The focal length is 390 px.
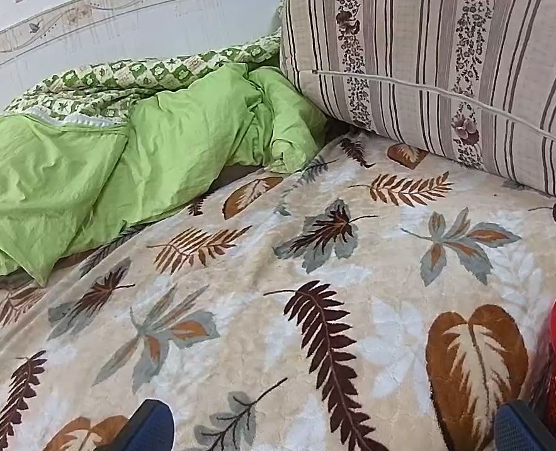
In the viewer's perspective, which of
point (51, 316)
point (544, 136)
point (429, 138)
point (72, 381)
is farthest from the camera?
point (429, 138)

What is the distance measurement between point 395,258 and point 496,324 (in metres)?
0.15

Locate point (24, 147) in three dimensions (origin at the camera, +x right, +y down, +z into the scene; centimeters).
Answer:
(-51.4, -17.8, 65.0)

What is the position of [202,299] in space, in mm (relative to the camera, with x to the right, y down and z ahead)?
(-92, 87, 457)

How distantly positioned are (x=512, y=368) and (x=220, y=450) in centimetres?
25.6

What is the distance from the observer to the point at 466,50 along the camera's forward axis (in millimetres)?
514

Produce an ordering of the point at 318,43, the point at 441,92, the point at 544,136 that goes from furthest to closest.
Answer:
1. the point at 318,43
2. the point at 441,92
3. the point at 544,136

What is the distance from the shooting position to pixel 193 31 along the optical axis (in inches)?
41.13

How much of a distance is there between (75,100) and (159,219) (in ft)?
1.16

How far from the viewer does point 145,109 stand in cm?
82.3

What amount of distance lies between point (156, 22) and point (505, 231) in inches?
40.97

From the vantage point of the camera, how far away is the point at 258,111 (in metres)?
0.89

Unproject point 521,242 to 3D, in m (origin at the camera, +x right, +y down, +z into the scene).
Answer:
(0.291, 0.011, 0.402)

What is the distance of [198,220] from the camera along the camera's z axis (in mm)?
684

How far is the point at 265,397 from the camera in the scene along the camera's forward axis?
29.7cm

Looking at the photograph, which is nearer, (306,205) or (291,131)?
(306,205)

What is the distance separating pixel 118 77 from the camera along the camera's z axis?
857 mm

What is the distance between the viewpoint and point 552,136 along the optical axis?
0.42m

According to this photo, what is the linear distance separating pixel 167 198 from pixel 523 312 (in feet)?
2.12

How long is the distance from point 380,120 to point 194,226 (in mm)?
423

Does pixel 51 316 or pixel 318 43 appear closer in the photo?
pixel 51 316

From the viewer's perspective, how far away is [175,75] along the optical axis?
893 mm
